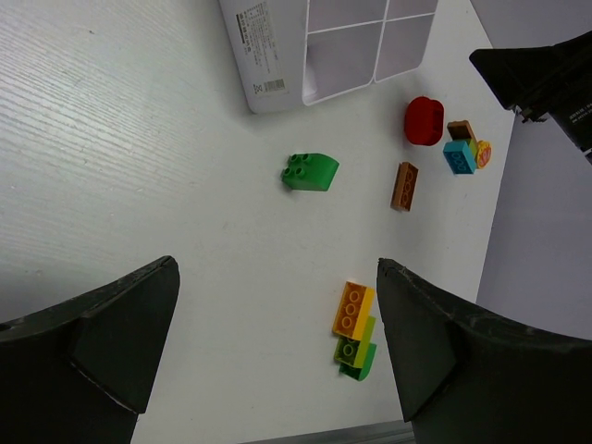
the spot at pixel <265, 356> camera range = 375 mm
the spot at pixel <524, 258> camera range = 776 mm
the spot at pixel <561, 54> camera range = 347 mm
the spot at pixel <377, 189> camera range = 478 mm
the spot at pixel <371, 289> camera range = 436 mm
the spot at pixel <366, 402> camera range = 514 mm
the spot at pixel <385, 40> distance to camera = 370 mm
measured distance the spot at pixel <385, 40> to the spot at pixel <524, 258> = 634 mm
